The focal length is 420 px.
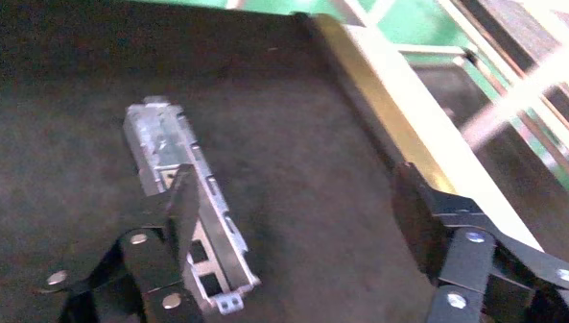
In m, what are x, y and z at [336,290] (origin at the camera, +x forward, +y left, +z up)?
(0.288, -0.035, -0.089)

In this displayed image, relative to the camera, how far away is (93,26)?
33.6 centimetres

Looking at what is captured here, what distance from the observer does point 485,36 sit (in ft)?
3.34

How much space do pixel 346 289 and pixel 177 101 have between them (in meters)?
0.19

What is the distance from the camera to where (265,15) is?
18.00 inches

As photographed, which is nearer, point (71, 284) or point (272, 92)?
point (71, 284)

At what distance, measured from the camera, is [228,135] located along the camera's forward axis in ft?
1.07

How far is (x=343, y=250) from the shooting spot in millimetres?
310

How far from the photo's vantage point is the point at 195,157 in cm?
28.3

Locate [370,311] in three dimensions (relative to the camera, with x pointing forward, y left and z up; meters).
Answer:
(0.289, -0.060, -0.104)

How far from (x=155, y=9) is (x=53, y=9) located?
3.50 inches

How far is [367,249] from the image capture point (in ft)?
1.05

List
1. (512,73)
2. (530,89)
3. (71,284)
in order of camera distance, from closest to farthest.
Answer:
1. (71,284)
2. (530,89)
3. (512,73)

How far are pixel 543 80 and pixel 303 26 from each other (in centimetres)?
33.5

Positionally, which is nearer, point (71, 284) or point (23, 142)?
point (71, 284)

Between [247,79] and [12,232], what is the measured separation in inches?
8.87

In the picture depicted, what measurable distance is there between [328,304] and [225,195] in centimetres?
10.2

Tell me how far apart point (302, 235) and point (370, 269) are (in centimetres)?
5.8

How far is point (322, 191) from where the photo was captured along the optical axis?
1.101ft

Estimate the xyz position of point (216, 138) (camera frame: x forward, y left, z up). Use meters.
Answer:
(0.319, 0.052, 0.017)

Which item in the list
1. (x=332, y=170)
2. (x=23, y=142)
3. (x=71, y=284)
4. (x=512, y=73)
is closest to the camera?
(x=71, y=284)

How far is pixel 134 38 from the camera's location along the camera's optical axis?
0.35 metres

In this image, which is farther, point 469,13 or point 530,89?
point 469,13
